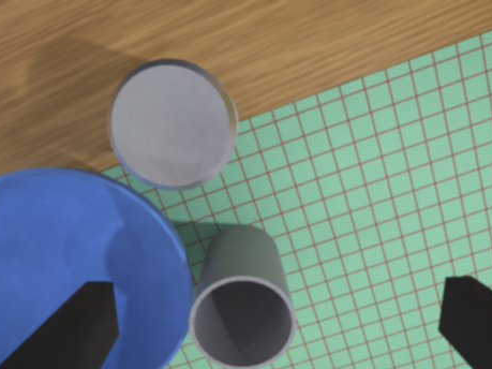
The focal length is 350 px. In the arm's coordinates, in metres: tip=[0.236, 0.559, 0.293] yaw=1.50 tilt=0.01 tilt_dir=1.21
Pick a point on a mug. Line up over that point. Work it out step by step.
Mug: at (242, 308)
Spot straight below the gripper: (254, 179)
Error right in the picture ≈ -0.011 m
Error up in the picture ≈ -0.109 m
Picture right, in the arm's axes = (cos(yaw), sin(yaw)) = (cos(1.50), sin(1.50)) = (0.071, 0.997)
Picture up, in the arm's axes = (-sin(yaw), cos(yaw)) = (-0.997, 0.071)
Move = error right * picture right + error up * picture up = -0.011 * (0.071, 0.997) + (-0.109) * (-0.997, 0.071) = (0.108, -0.019) m
Goal = tip + move = (0.236, 0.559) + (0.108, -0.019) = (0.344, 0.540) m
Length of the move = sqrt(0.108^2 + (-0.019)^2) = 0.110 m
Already lined up (within 0.02 m)? 0.110 >= 0.02, so no
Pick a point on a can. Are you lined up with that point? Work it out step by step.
Can: at (172, 124)
Spot straight below the gripper: (254, 179)
Error right in the picture ≈ -0.049 m
Error up in the picture ≈ 0.052 m
Picture right, in the arm's axes = (cos(yaw), sin(yaw)) = (cos(1.50), sin(1.50)) = (0.071, 0.997)
Picture up, in the arm's axes = (-sin(yaw), cos(yaw)) = (-0.997, 0.071)
Move = error right * picture right + error up * picture up = -0.049 * (0.071, 0.997) + 0.052 * (-0.997, 0.071) = (-0.055, -0.045) m
Goal = tip + move = (0.236, 0.559) + (-0.055, -0.045) = (0.181, 0.514) m
Length of the move = sqrt((-0.055)^2 + (-0.045)^2) = 0.071 m
Lined up (within 0.02 m)? 0.071 >= 0.02, so no
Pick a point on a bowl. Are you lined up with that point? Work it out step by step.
Bowl: at (66, 249)
Spot straight below the gripper: (254, 179)
Error right in the picture ≈ -0.174 m
Error up in the picture ≈ -0.063 m
Picture right, in the arm's axes = (cos(yaw), sin(yaw)) = (cos(1.50), sin(1.50)) = (0.071, 0.997)
Picture up, in the arm's axes = (-sin(yaw), cos(yaw)) = (-0.997, 0.071)
Move = error right * picture right + error up * picture up = -0.174 * (0.071, 0.997) + (-0.063) * (-0.997, 0.071) = (0.050, -0.178) m
Goal = tip + move = (0.236, 0.559) + (0.050, -0.178) = (0.286, 0.381) m
Length of the move = sqrt(0.050^2 + (-0.178)^2) = 0.185 m
Lined up (within 0.02 m)? 0.185 >= 0.02, so no
